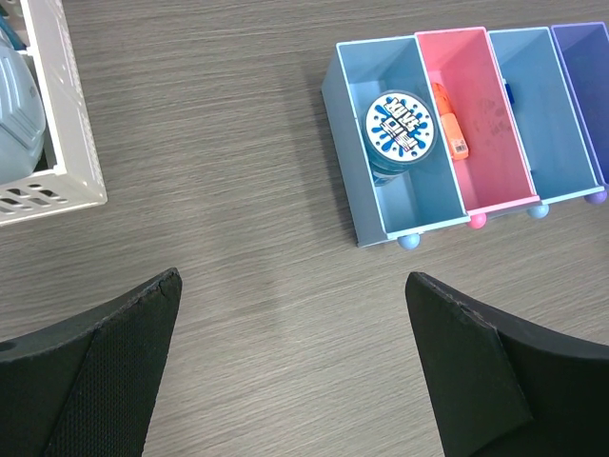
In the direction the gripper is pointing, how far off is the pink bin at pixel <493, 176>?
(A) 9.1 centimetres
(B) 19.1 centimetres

B

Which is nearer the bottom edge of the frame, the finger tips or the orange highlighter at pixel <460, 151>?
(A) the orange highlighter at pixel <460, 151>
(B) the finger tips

B

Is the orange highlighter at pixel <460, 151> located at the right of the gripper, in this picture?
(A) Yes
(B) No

A

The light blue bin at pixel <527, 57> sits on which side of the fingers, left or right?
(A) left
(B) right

B

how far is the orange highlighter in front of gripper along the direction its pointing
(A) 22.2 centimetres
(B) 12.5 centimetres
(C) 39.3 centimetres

A

